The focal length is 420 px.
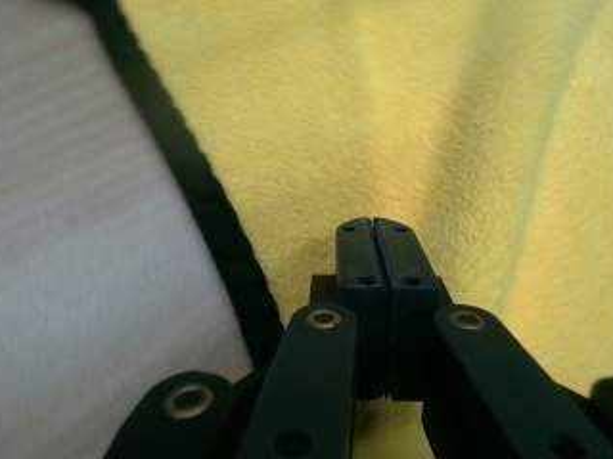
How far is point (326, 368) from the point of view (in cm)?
6.1

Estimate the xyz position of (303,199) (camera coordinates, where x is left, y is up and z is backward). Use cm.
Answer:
(0.1, 0.9, -13.4)

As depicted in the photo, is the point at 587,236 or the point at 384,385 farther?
the point at 587,236

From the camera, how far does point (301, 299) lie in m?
0.119

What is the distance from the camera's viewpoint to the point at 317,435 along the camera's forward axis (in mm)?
49

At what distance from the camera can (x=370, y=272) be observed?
0.277ft

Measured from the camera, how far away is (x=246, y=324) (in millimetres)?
105

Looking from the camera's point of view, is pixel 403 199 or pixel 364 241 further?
pixel 403 199

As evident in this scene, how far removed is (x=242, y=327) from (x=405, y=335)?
4.2 cm

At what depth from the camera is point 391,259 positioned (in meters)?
0.088

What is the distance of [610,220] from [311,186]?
0.363 feet

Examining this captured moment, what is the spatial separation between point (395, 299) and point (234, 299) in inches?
1.82

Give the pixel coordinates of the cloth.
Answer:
(460, 123)

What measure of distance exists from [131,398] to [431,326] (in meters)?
0.080

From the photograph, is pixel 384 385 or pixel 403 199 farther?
pixel 403 199

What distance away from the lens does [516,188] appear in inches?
5.46

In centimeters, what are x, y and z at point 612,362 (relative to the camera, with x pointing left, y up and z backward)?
(-8.7, -3.8, -11.3)

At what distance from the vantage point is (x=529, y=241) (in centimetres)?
13.6
